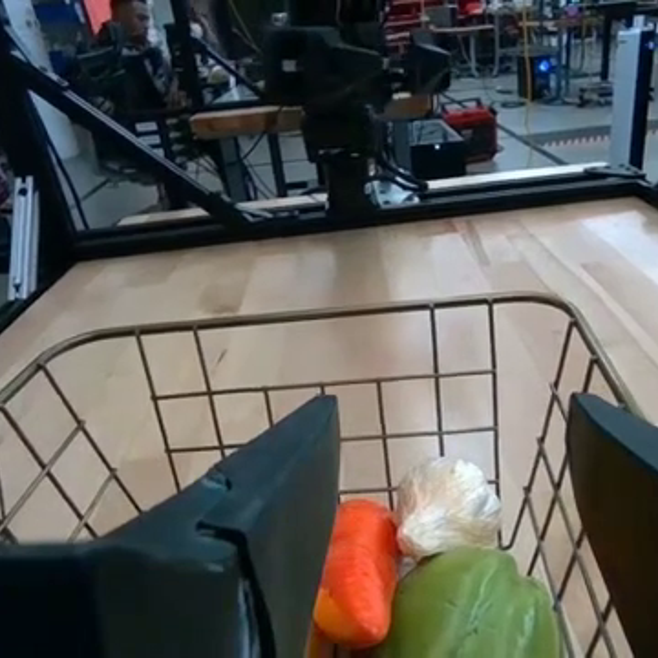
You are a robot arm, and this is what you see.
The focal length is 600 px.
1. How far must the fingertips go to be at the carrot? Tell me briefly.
Looks like 8.7 cm.
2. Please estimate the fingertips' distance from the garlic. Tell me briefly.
The gap is 9.5 cm.
